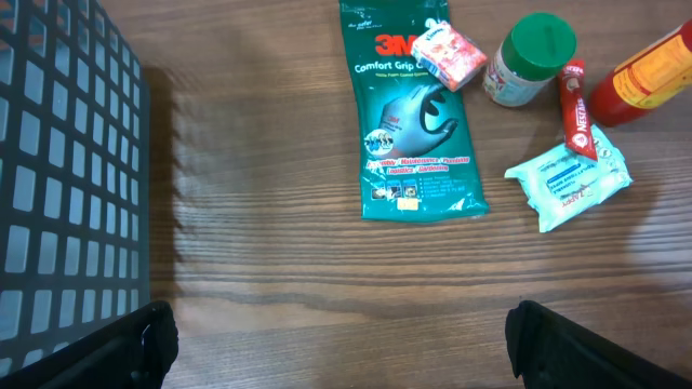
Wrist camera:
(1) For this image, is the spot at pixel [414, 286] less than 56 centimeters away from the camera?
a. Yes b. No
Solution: a.
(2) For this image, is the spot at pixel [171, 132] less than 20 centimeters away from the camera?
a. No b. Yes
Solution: a.
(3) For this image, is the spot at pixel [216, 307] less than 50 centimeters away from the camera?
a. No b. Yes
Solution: b.
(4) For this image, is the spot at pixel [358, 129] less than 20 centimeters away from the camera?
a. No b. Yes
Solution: a.
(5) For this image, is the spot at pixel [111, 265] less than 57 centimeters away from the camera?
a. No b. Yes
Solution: b.
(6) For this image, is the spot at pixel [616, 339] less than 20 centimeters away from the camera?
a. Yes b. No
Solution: b.
